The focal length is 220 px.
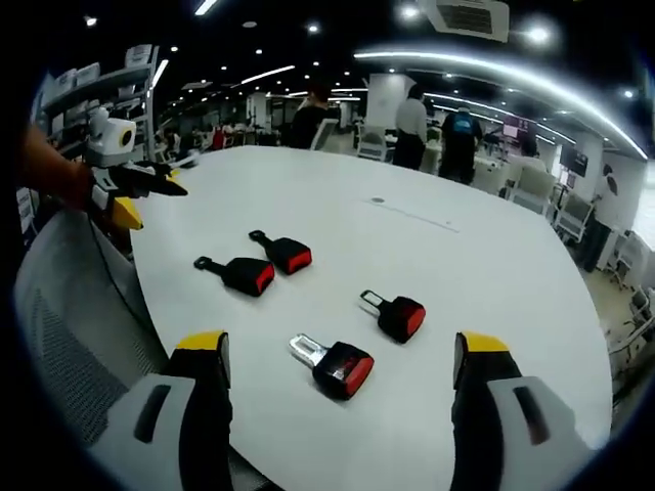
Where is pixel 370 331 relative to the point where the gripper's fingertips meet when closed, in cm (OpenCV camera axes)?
(4.0, 4.3, 11.2)

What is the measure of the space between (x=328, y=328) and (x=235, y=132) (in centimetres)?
462.6

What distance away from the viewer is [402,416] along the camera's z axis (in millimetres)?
148

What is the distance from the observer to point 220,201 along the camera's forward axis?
0.56m

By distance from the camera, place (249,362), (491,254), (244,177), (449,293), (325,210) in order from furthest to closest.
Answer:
(244,177) → (325,210) → (491,254) → (449,293) → (249,362)

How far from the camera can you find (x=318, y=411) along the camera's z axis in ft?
0.51

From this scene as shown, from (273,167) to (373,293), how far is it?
0.79 m

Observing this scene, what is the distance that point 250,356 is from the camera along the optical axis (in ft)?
0.66

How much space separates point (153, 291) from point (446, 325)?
44.3cm

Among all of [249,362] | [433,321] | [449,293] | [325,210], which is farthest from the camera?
[325,210]

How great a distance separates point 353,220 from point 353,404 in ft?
1.22

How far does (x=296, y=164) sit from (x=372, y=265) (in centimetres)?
74.2

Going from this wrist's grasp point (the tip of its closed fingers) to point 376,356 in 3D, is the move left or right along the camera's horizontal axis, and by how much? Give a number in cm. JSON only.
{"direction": "right", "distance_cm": 4.2}

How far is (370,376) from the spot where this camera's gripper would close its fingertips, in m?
0.10

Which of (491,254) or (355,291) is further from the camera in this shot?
(491,254)

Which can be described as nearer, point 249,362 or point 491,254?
point 249,362

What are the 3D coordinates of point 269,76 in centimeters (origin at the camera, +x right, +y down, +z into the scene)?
(-167.3, -437.9, 425.5)

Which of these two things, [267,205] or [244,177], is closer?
[267,205]

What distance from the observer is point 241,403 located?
15.2 cm

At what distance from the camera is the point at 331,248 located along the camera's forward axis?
0.38 m

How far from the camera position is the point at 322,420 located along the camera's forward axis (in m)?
0.15

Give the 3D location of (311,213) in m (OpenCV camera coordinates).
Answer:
(-0.050, -0.069, 0.496)

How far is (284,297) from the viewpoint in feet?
0.92

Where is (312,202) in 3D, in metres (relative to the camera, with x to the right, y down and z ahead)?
(-0.054, -0.107, 0.555)

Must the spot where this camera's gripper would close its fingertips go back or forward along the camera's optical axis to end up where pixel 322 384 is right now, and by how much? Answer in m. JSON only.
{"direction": "forward", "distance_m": 0.046}

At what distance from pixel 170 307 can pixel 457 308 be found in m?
0.41

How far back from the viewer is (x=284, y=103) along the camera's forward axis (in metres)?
4.77
